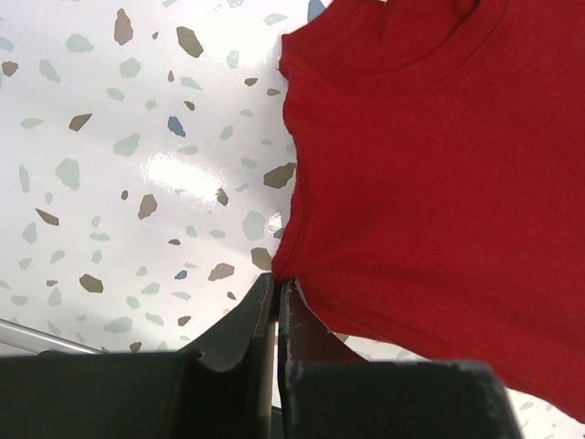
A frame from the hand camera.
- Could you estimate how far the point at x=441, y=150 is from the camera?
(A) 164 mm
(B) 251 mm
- B
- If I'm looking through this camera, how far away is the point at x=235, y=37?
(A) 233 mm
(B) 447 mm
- A
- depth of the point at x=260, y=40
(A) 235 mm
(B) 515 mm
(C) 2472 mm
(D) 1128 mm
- A
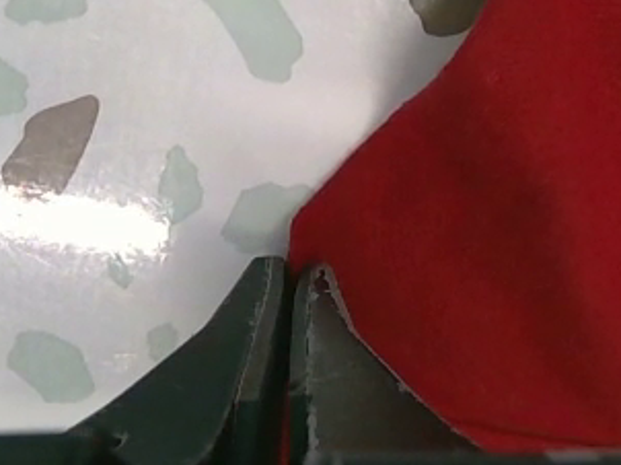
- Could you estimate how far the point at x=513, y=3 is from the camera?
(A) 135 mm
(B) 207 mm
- A
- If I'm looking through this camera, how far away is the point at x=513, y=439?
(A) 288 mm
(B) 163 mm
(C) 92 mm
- B
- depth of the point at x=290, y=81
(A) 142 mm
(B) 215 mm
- A
